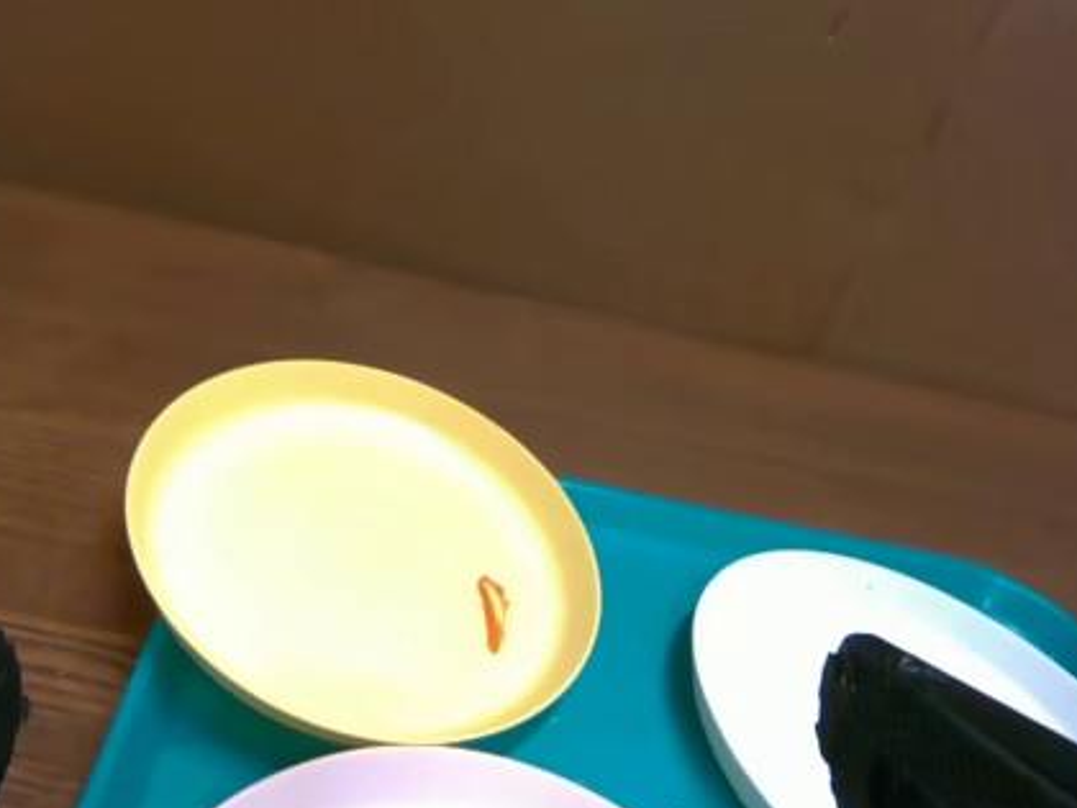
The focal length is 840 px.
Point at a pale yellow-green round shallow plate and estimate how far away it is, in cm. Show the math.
Pixel: (342, 504)
Edges: (134, 552), (591, 552)
Size in the image = 591 − 134 = 457 px
Physical size ≈ 17.8 cm
Depth = focal length × physical size ÷ size in the image = 840 × 17.8 ÷ 457 = 32.7 cm
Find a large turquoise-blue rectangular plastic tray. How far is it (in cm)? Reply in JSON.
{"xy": [193, 745], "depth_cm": 25.8}
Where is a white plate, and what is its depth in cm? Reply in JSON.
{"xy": [785, 601], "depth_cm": 36.1}
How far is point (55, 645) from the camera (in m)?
0.279
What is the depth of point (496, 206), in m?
0.598
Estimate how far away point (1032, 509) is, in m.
0.517
